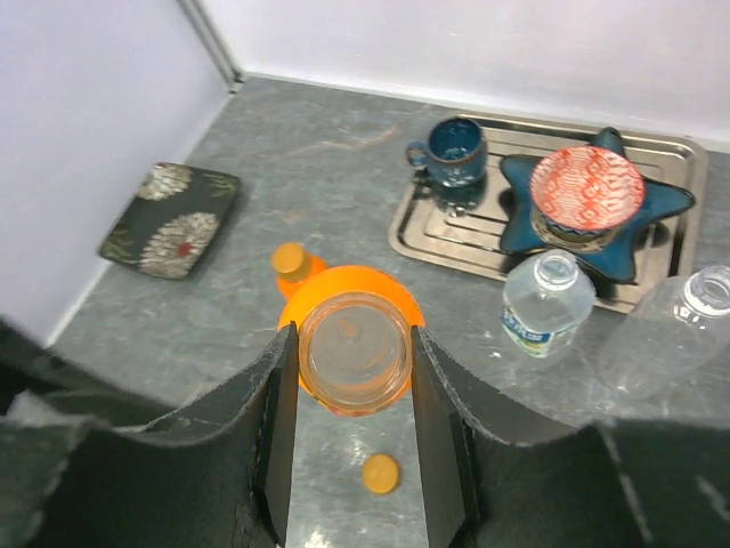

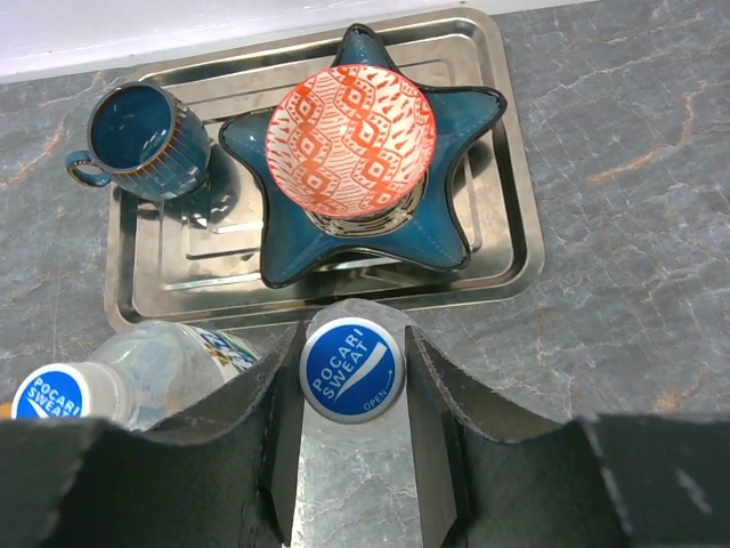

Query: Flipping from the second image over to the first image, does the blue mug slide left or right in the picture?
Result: right
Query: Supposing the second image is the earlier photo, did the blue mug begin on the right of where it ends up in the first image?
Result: no
